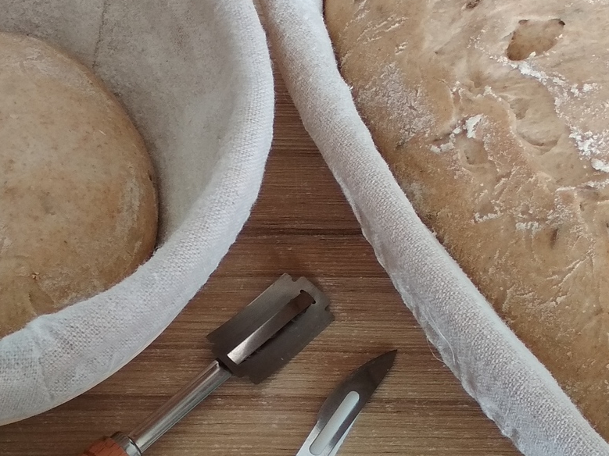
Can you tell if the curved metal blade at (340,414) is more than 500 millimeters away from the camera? No
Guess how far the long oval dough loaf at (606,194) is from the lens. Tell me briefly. Estimated at 370 millimeters.
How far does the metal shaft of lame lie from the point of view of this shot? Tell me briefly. Roughly 373 millimeters.
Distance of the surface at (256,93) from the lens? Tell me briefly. Approximately 341 millimeters.
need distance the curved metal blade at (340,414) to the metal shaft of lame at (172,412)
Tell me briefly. It comes to 54 millimeters.
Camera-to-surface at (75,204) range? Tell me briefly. Depth: 364 millimeters.
